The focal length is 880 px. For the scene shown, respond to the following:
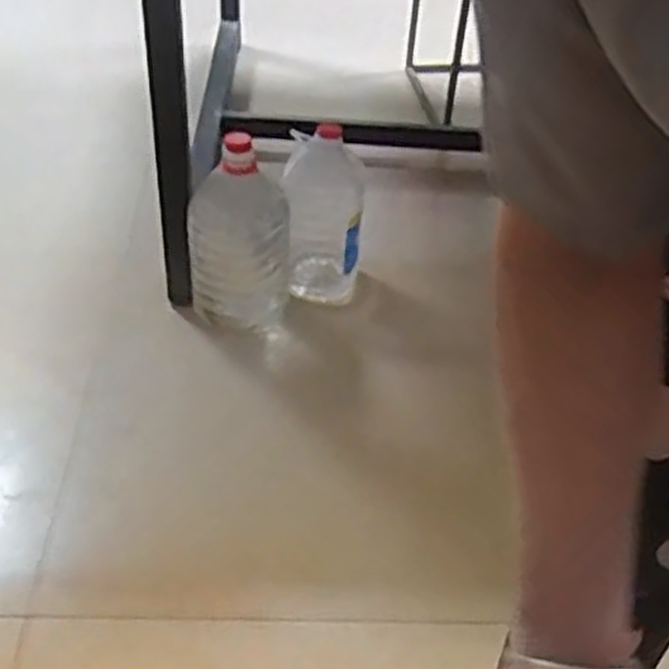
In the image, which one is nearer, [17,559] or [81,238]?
[17,559]

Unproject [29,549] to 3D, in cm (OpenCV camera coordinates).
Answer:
(-42.7, 30.1, 122.7)

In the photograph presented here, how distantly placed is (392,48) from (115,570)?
1730mm

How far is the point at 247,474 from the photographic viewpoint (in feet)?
4.40

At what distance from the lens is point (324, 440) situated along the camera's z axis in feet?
4.56

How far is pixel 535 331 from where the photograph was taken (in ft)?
1.43

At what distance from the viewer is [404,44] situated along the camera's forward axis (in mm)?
2436

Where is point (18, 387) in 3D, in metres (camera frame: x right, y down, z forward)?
(-0.514, 0.087, 1.441)

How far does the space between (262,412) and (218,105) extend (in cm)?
86.1

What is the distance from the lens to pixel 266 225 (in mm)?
1396

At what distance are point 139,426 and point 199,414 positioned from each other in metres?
0.10

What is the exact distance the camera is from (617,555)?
0.45 metres

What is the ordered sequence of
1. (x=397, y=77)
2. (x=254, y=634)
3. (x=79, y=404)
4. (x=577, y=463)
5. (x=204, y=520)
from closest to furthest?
(x=577, y=463) → (x=254, y=634) → (x=204, y=520) → (x=79, y=404) → (x=397, y=77)

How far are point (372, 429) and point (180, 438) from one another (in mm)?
305

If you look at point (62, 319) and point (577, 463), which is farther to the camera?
point (62, 319)

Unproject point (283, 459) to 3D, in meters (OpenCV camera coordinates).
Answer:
(-0.079, 0.195, 1.364)

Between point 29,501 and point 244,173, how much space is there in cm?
60.0

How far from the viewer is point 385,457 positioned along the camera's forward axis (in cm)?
136.8

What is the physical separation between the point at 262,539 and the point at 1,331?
2.028ft

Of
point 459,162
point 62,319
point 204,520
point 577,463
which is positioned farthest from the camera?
point 459,162

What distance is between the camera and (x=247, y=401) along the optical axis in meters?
1.45

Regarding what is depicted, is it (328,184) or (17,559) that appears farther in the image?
(328,184)

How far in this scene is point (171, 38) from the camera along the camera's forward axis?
1.29 meters
